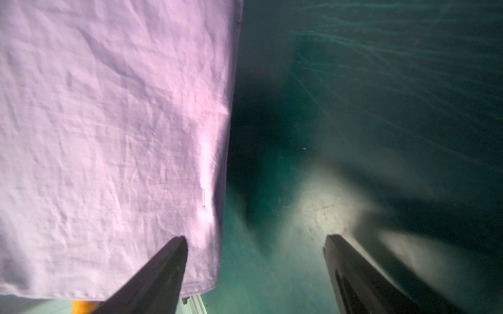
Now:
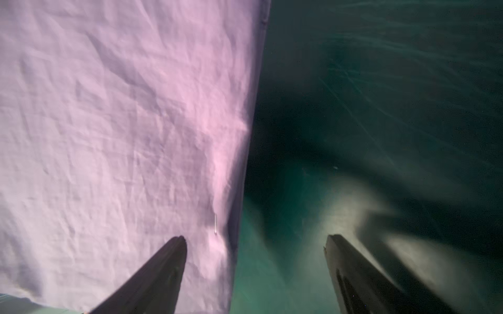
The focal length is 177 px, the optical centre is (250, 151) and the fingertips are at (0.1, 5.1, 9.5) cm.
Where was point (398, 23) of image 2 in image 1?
[347, 21]
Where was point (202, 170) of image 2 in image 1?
[189, 151]
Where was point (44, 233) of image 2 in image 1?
[34, 222]
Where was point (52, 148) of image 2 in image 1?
[42, 137]
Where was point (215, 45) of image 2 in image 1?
[198, 41]
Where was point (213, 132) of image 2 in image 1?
[198, 117]
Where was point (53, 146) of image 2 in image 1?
[43, 134]
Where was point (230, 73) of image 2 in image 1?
[212, 65]
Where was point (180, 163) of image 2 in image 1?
[169, 145]
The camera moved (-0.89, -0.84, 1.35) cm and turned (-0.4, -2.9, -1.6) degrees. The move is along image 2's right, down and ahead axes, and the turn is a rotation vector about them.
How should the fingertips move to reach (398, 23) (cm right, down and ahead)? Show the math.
Match in image 1: (347, 21)
Lens distortion: small
With the camera's turn undone = (347, 21) rotated by (0.4, 2.9, 1.6) degrees = (363, 18)
Disparity in x = 363 - 398 = -35 px
Pixels from centre = 363 - 250 = 113 px
Depth = (focal length * move right - pixels from centre * move ahead) / disparity = (177 * (-0.89) - 113 * 1.35) / (-35) = (-157.53 - 152.55) / (-35) = -310.08 / (-35) = 8.9 cm
Right of the camera ~ 7.5 cm
Down from the camera ~ -6.1 cm
Offset = (right, down, depth) - fingertips = (7.5, -6.1, 8.9) - (0.1, 5.1, 9.5) = (7.4, -11.2, -0.6) cm
Between the fingers? no
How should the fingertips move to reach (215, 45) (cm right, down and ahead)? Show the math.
Match in image 1: (198, 41)
Lens distortion: small
With the camera's turn undone = (198, 41) rotated by (0.4, 2.9, 1.6) degrees = (210, 39)
Disparity in y = 39 - 45 = -6 px, too small to triangulate
Estimated depth ~ 8.2 cm
Right of the camera ~ -1.6 cm
Down from the camera ~ -4.6 cm
Offset = (right, down, depth) - fingertips = (-1.6, -4.6, 8.2) - (0.1, 5.1, 9.5) = (-1.7, -9.7, -1.3) cm
Between the fingers? no
